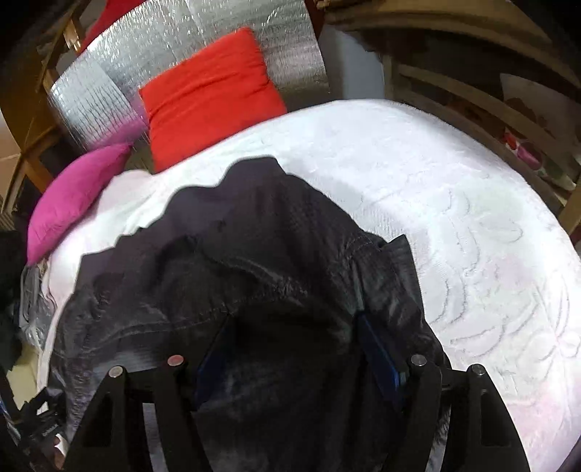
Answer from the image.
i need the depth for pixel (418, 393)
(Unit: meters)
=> 0.051 m
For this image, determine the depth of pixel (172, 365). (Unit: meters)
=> 0.064 m
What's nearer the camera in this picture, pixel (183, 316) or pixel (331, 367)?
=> Pixel (331, 367)
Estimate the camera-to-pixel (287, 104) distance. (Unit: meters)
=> 0.632 m
